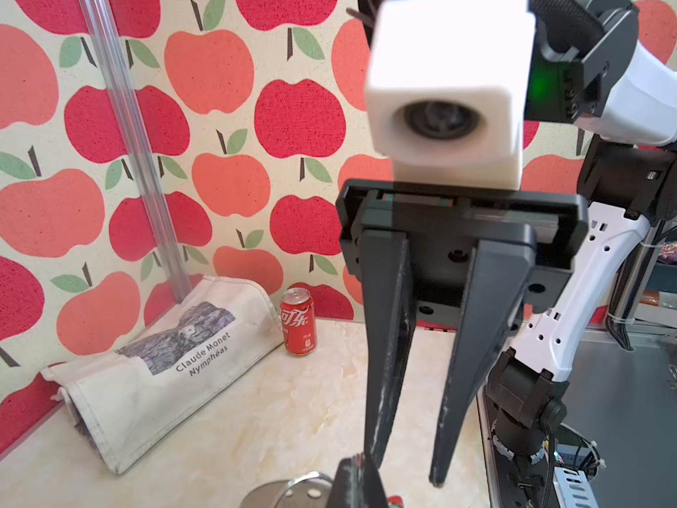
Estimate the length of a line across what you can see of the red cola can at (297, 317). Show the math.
True size ~ 12.4 cm
Endpoints: (295, 288), (301, 354)
Apparent size = sqrt((301 - 295)**2 + (354 - 288)**2) = 66 px
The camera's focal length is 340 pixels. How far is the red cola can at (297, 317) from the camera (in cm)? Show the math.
Distance from the camera = focal length * true size / apparent size = 340 * 12.4 / 66 = 63.9 cm
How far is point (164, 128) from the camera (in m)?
0.73
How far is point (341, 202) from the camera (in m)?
0.15
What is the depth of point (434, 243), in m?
0.13
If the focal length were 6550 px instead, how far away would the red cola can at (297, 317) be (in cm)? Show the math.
Distance from the camera = focal length * true size / apparent size = 6550 * 12.4 / 66 = 1230.6 cm
